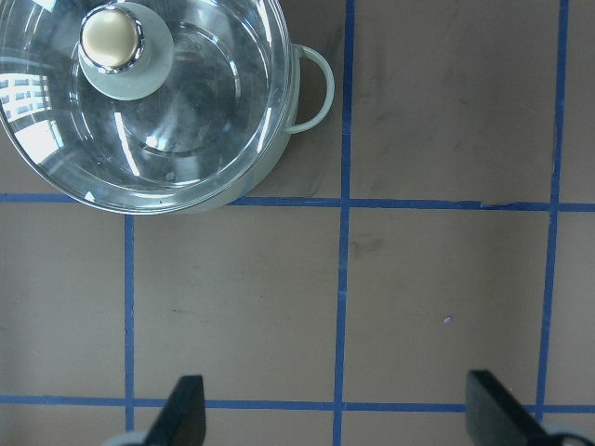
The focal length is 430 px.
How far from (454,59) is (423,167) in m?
0.123

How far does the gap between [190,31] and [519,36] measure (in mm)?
351

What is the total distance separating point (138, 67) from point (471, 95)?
0.355m

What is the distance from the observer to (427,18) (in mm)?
467

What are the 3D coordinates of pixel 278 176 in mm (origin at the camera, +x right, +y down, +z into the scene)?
(-28, -49, 481)

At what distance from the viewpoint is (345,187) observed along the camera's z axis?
1.582ft

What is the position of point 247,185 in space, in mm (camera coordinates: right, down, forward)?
(-53, -34, 414)

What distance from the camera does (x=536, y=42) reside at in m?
0.470

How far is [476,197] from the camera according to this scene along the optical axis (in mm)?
484

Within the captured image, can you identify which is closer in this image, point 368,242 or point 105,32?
point 105,32

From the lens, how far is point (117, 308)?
49.2 cm

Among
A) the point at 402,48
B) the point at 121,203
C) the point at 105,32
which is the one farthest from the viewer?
the point at 402,48

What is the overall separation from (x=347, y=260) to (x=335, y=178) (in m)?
0.094

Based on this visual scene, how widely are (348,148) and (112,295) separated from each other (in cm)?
31.6

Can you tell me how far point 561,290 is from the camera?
493mm

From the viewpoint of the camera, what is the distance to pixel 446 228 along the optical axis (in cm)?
48.6

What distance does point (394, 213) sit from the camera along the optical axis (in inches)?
19.09

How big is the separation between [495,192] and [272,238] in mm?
257

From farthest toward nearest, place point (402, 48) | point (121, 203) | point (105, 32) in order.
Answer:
1. point (402, 48)
2. point (121, 203)
3. point (105, 32)

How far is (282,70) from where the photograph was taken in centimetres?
35.6

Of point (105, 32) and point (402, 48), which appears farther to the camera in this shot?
point (402, 48)

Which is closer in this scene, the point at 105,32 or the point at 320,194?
the point at 105,32

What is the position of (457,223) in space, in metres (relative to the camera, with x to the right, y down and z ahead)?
(0.175, 0.004, 0.486)
